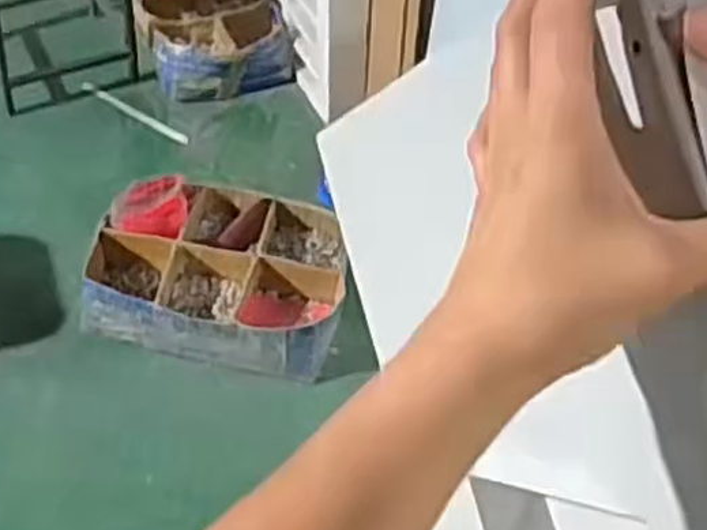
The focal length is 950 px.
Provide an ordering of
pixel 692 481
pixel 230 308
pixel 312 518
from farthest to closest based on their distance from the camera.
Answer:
pixel 230 308 → pixel 692 481 → pixel 312 518

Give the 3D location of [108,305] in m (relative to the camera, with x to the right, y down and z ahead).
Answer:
(-0.347, 0.058, 1.318)

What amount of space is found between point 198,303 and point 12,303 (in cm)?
30.2

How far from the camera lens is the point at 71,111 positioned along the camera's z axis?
1692 millimetres

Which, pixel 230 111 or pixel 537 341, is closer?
pixel 537 341

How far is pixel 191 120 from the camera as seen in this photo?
171.6cm

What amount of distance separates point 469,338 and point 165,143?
144.4 centimetres

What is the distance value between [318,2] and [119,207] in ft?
1.623

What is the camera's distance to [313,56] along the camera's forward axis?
67.54 inches

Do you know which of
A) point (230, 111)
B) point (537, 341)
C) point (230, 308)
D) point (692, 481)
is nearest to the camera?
point (537, 341)

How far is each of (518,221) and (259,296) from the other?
1.118 meters

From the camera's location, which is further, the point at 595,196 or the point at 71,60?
the point at 71,60

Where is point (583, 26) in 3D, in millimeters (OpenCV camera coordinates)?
(71, -75, 304)

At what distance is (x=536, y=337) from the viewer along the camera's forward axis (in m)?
0.281

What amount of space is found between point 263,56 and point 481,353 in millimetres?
1546

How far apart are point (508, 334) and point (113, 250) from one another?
1.171 m

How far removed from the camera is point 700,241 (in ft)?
0.972

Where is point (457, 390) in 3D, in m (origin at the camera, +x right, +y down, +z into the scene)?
(0.028, 0.035, 0.277)

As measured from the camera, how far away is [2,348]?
1.391 m

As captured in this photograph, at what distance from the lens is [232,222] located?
1.465m

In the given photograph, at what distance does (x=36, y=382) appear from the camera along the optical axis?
1.359 m

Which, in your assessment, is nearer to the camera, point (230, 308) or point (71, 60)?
point (230, 308)

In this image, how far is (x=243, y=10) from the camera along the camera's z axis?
1781mm
